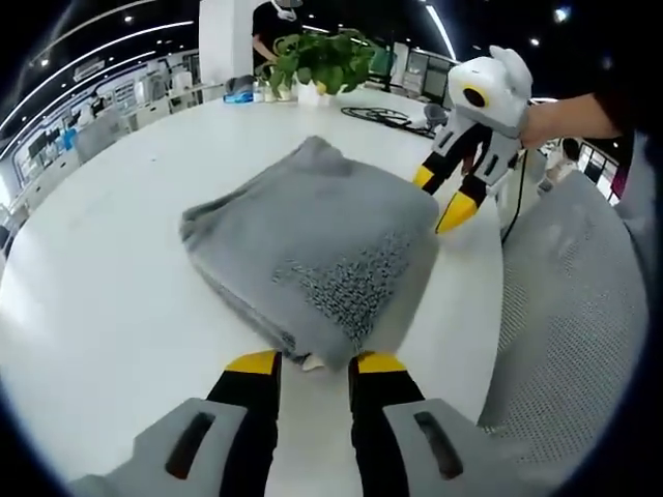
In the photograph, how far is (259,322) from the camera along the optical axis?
14.1 centimetres

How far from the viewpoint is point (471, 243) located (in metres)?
0.218

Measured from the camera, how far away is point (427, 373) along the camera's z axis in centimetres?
12.4

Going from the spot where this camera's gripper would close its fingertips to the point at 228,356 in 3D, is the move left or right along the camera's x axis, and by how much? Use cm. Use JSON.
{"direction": "left", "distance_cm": 6.1}

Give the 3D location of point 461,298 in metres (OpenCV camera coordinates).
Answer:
(0.122, 0.041, 0.167)

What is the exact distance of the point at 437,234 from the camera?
0.221 m

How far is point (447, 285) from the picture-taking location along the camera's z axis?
0.176m

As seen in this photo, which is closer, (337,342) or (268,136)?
(337,342)

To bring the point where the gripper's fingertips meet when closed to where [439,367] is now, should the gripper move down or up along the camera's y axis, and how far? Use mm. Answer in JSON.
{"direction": "down", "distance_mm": 32}

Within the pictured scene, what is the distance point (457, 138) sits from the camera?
18.1cm

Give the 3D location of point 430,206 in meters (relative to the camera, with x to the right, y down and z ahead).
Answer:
(0.095, -0.041, 0.179)

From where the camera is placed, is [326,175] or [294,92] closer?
[326,175]

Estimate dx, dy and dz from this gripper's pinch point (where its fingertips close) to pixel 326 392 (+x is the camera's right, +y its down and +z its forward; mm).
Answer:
(4, 35, -9)

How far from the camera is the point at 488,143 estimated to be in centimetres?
16.3

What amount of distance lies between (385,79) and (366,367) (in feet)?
6.724

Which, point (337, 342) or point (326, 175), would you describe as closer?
point (337, 342)

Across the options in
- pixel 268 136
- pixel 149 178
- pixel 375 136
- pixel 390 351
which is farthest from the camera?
pixel 375 136

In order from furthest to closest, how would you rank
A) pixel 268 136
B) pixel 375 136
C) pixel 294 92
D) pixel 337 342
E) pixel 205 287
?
pixel 294 92
pixel 375 136
pixel 268 136
pixel 205 287
pixel 337 342

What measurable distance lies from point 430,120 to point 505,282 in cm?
56.9

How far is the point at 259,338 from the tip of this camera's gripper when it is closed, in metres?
0.043

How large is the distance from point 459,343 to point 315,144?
0.236 metres

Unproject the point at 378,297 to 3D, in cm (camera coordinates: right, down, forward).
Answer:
(3.1, 2.6, 12.2)

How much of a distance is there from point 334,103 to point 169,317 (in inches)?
32.47

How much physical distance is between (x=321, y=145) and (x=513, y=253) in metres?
0.273

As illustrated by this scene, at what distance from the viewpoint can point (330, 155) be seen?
0.690 feet

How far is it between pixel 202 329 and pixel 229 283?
45mm

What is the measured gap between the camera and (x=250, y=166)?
28.7 centimetres
